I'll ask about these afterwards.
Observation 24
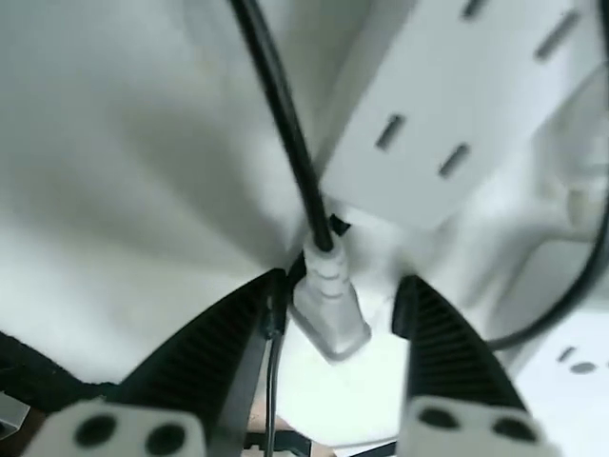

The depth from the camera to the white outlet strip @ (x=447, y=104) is 6.4cm.
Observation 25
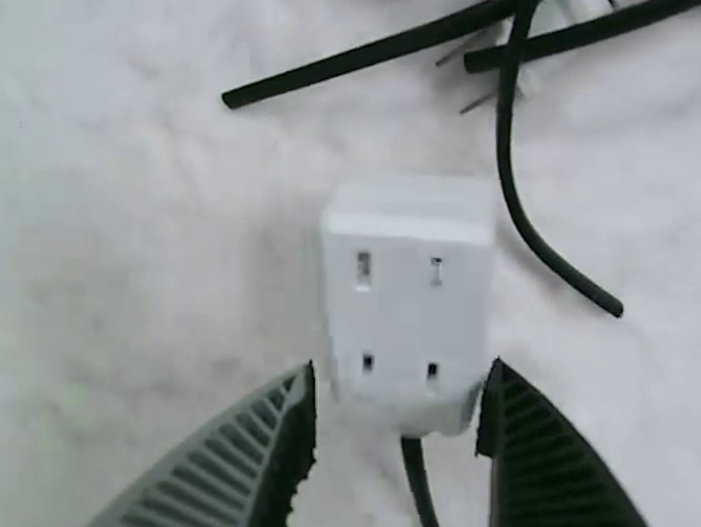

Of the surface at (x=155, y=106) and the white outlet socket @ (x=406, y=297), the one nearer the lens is the white outlet socket @ (x=406, y=297).
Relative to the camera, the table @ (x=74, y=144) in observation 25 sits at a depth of 19.2cm.
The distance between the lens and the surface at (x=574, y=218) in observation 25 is 15.8cm.
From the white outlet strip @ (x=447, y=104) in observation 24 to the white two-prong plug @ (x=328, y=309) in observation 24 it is 6.3cm.
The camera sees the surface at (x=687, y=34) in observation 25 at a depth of 14.3cm.
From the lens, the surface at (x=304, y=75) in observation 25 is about 16.5cm away.
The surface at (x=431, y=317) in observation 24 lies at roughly 10.3cm from the camera.
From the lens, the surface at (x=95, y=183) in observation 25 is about 19.3cm away.
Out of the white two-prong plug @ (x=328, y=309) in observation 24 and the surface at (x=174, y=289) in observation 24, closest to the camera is the white two-prong plug @ (x=328, y=309) in observation 24.
